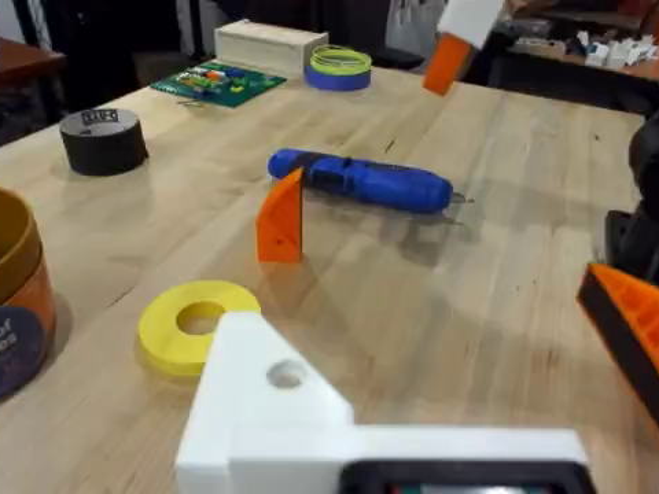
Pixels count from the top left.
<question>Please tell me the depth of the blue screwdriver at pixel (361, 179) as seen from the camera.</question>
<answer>About 530 millimeters</answer>
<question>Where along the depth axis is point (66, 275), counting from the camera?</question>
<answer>About 434 millimeters</answer>
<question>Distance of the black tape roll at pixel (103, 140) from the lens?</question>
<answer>About 561 millimeters</answer>
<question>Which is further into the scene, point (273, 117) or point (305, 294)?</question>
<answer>Point (273, 117)</answer>
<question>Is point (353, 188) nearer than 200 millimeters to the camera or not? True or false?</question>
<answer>False</answer>
